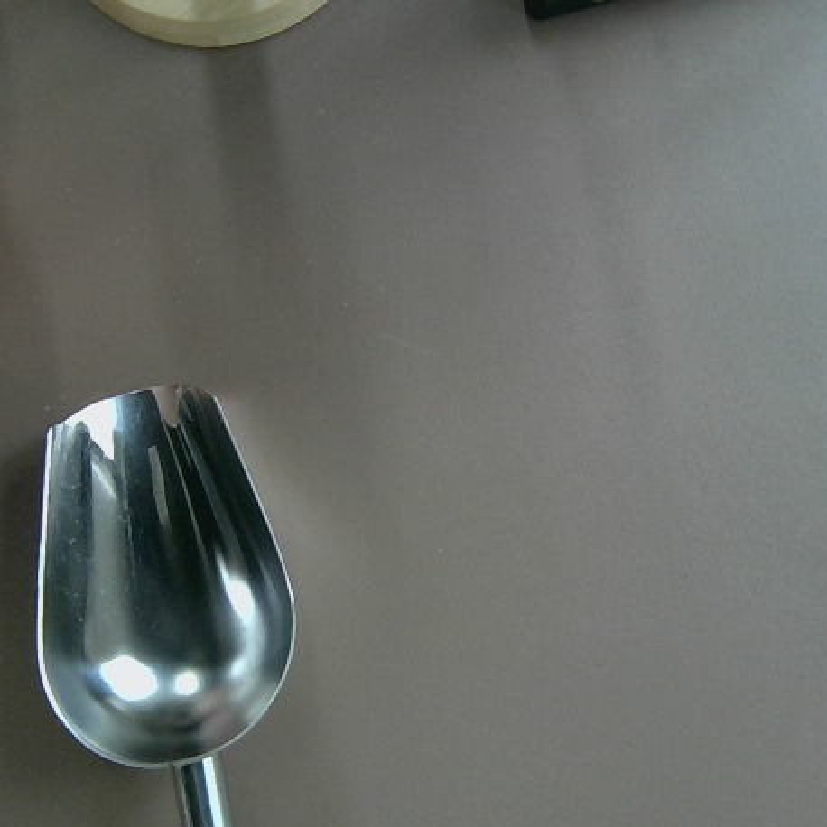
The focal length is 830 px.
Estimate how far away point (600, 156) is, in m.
0.36
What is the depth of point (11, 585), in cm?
35.2
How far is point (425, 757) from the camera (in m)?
0.35
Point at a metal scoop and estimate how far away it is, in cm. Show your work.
Position in the image: (163, 587)
Edge pixels: (38, 626), (293, 626)
Apparent span = 293 - 38 = 255 px
Physical span ≈ 9.7 cm
Distance = focal length × physical span / apparent span = 830 × 9.7 / 255 = 31.6 cm
